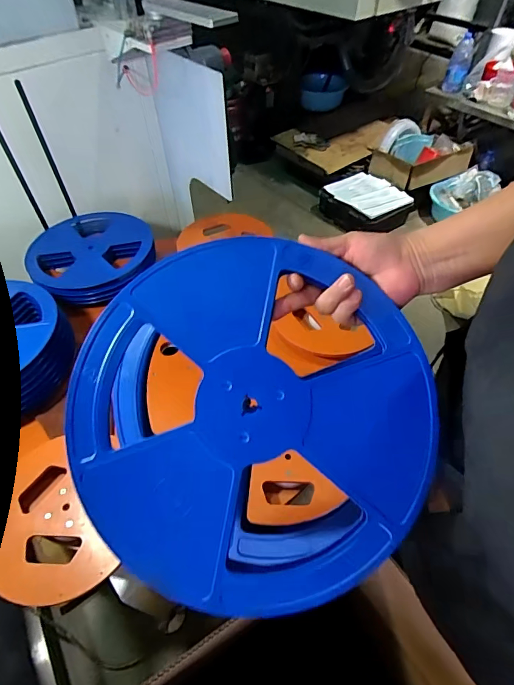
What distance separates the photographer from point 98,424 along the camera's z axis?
1.163ft

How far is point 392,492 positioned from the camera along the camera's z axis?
0.330 metres

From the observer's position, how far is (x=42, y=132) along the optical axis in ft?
3.423

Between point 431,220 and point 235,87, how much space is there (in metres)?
1.419

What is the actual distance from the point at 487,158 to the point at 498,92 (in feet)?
1.050

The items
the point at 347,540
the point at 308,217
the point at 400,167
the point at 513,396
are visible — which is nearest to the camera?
the point at 513,396

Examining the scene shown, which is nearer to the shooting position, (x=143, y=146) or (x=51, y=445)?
(x=51, y=445)

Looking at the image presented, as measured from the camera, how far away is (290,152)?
2250 millimetres

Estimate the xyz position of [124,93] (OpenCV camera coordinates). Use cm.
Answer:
(-34.4, -64.6, 101.6)

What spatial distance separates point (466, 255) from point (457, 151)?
6.929 ft

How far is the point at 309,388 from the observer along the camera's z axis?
35.2cm

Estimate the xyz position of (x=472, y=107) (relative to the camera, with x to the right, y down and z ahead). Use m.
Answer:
(1.156, -1.263, 2.105)

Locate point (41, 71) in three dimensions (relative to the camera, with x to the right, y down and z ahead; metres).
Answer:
(-0.515, -0.647, 0.938)

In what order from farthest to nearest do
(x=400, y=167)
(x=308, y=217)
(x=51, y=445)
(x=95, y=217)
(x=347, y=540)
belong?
(x=308, y=217) → (x=400, y=167) → (x=95, y=217) → (x=51, y=445) → (x=347, y=540)

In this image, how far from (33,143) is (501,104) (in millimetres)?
2217

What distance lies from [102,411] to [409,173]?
206.4 cm

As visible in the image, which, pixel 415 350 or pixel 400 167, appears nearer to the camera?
pixel 415 350

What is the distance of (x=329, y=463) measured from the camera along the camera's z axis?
0.336 meters

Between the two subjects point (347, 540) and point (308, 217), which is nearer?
point (347, 540)

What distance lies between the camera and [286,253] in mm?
383

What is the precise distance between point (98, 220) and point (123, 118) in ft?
0.929

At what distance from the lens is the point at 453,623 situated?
41.8 cm

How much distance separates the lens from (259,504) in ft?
2.161
